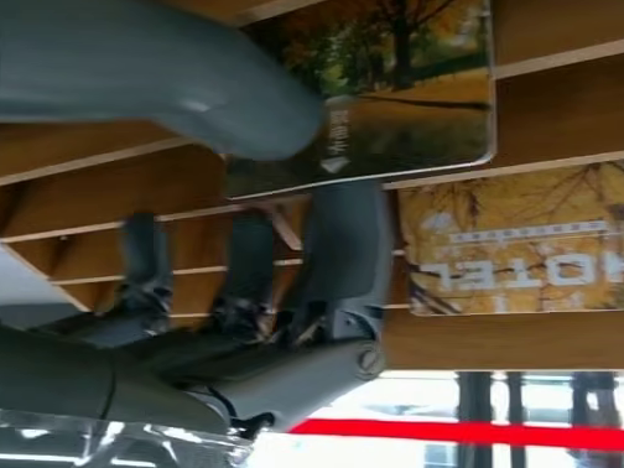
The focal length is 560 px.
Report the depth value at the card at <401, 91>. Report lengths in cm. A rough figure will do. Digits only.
13

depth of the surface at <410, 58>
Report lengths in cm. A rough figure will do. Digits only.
13

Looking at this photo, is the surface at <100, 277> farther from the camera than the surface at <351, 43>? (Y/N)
Y.

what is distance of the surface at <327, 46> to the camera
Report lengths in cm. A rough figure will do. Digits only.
13

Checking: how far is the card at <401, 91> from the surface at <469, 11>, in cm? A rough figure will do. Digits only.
2

